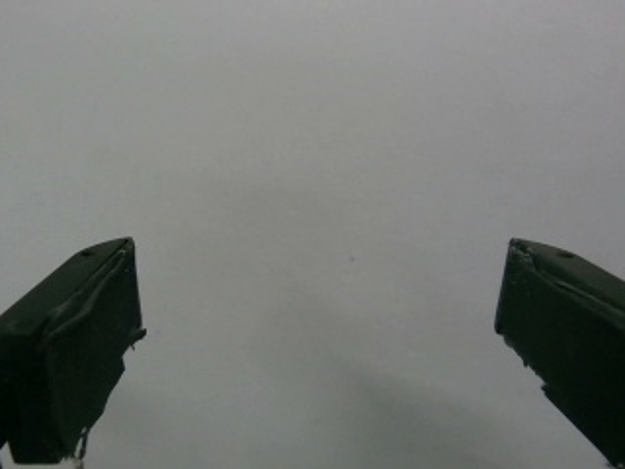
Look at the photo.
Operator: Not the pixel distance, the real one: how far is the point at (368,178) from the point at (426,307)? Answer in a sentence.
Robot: The distance separating the point at (368,178) and the point at (426,307) is roughly 0.063 meters.
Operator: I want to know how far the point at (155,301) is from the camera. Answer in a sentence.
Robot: The range from the camera to the point at (155,301) is 0.152 meters.
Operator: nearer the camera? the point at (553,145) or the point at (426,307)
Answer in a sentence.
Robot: The point at (553,145) and the point at (426,307) differ in depth, and the closer of them is the point at (426,307).
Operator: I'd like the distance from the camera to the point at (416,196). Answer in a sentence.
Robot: Looking through the camera, the point at (416,196) is about 0.186 meters away.
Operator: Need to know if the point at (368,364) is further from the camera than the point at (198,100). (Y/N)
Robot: N
